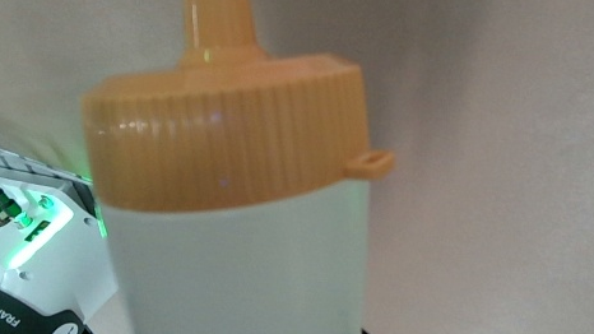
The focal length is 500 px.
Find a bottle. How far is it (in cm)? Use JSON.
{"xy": [233, 159], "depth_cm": 8.7}
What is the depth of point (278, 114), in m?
0.09
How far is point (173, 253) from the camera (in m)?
0.09
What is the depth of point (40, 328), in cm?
47.9
